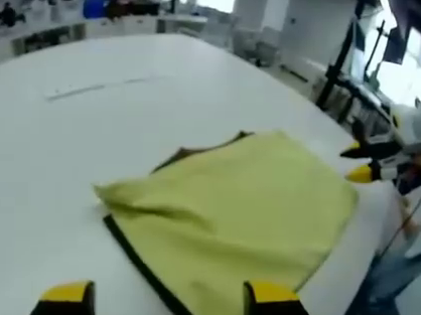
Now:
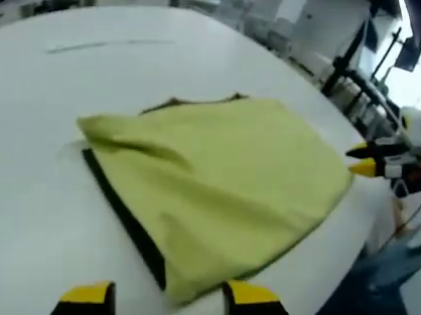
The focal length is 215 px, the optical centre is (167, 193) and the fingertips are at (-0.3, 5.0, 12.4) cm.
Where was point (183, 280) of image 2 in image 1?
out of view
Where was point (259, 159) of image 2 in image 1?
[269, 203]
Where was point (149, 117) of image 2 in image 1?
[162, 175]
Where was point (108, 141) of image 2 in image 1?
[127, 207]
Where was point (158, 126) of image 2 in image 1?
[173, 185]
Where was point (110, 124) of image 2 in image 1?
[128, 191]
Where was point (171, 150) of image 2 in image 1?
[189, 211]
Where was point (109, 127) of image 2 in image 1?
[128, 194]
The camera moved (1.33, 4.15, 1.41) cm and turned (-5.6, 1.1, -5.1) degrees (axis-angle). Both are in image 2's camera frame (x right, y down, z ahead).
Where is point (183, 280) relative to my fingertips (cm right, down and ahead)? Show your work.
Same point in image 1: out of view, so can't triangulate
Depth ≈ 14.0 cm
Right of the camera ≈ 1.1 cm
Down from the camera ≈ 6.0 cm
Offset = (right, down, depth) - fingertips = (1.1, 6.0, 14.0) - (-0.3, 5.0, 12.4) = (1.4, 1.0, 1.6) cm
Between the fingers? no
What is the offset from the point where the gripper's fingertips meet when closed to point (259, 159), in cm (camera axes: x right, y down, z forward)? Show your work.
Same point in image 1: (269, 203)
Lens distortion: too large to triangulate
Depth ≈ 24.3 cm
Right of the camera ≈ 11.2 cm
Down from the camera ≈ -4.2 cm
Offset = (right, down, depth) - fingertips = (11.2, -4.2, 24.3) - (-0.3, 5.0, 12.4) = (11.5, -9.2, 11.9) cm
Between the fingers? no
